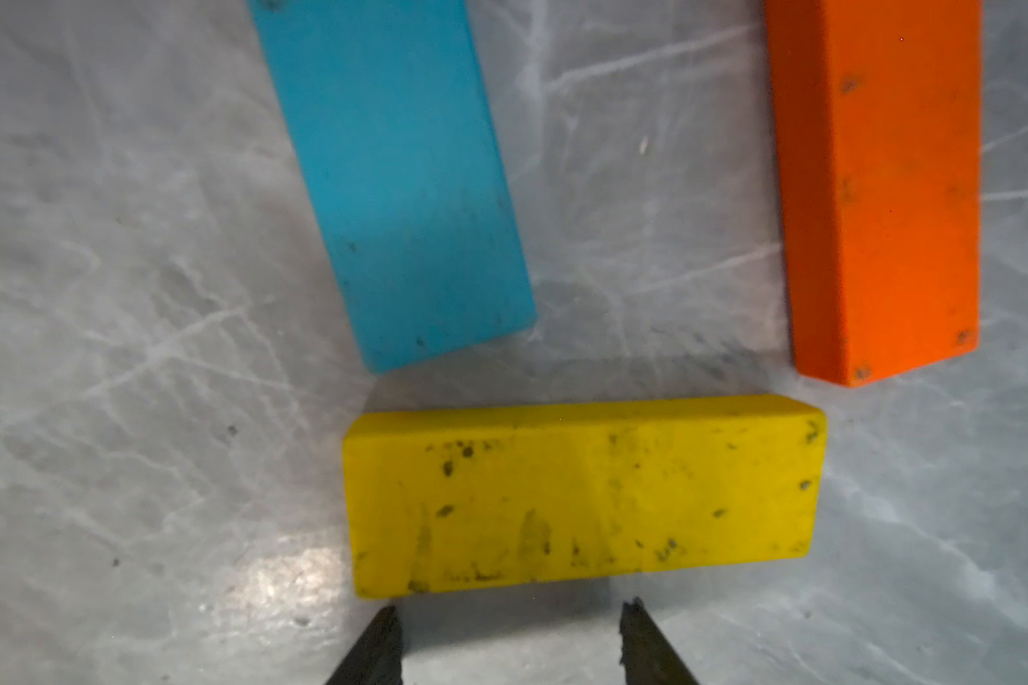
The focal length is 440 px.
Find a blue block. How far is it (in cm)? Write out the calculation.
Location: (373, 66)
Endpoints: (308, 188), (493, 134)
Size in the image = √((493 − 308)² + (188 − 134)²) = 193 px
Real size ≈ 2.9 cm
Depth = focal length × real size / size in the image = 440 × 2.9 / 193 = 6.6 cm
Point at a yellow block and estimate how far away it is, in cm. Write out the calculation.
Location: (551, 493)
Endpoints: (348, 506), (817, 485)
Size in the image = √((817 − 348)² + (506 − 485)²) = 469 px
Real size ≈ 9.0 cm
Depth = focal length × real size / size in the image = 440 × 9.0 / 469 = 8.4 cm
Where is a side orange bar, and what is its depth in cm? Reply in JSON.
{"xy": [873, 63], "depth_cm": 7.4}
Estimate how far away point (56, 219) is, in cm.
7.4
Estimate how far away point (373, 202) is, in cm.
6.7
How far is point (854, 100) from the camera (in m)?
0.074
